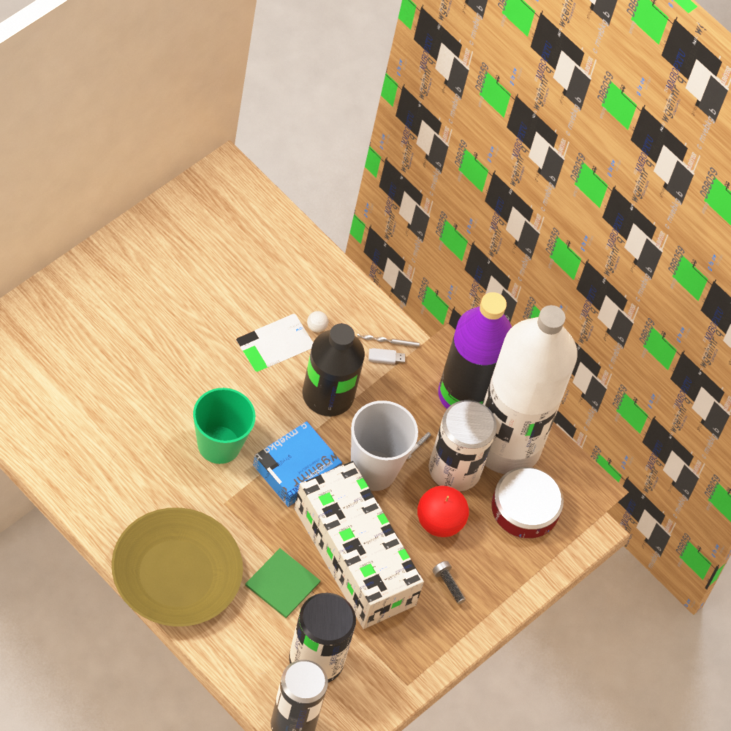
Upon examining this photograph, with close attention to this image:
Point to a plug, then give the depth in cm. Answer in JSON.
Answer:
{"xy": [385, 356], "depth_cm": 359.7}

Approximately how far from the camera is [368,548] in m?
3.393

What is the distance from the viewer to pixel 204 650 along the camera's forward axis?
11.083 feet

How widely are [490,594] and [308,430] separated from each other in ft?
0.987

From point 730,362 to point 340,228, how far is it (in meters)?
0.928

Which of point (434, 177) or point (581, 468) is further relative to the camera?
point (434, 177)

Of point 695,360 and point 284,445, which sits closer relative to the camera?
point 284,445

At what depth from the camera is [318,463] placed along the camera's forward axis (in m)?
3.486

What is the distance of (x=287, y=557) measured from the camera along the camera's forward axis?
3444 mm

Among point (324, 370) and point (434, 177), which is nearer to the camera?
point (324, 370)

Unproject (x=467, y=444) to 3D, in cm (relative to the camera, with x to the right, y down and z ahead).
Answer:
(12.2, 9.5, 342.0)

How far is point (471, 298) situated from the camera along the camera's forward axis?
13.802 ft

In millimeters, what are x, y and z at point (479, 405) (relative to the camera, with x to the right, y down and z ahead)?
(138, 48, 3447)

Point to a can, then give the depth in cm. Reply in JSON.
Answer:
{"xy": [462, 445], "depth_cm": 342.0}

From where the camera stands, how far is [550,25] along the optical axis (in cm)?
363.3

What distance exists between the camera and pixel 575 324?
4.019m

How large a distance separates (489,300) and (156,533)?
487mm

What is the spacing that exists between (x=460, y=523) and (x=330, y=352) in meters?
0.259

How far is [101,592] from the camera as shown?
414.5 centimetres
